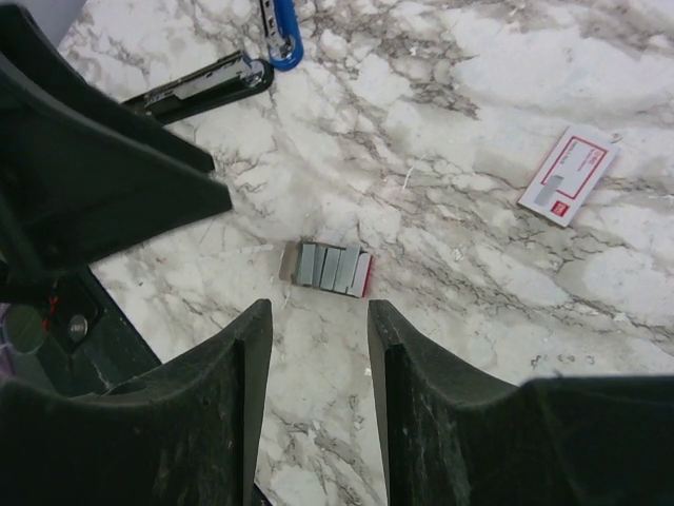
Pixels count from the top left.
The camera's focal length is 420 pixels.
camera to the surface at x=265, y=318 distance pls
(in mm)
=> 134
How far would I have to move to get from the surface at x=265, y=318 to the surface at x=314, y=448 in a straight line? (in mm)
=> 272
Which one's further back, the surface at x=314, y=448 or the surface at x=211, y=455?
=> surface at x=314, y=448
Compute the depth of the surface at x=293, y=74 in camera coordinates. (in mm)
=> 422
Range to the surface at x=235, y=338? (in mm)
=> 103
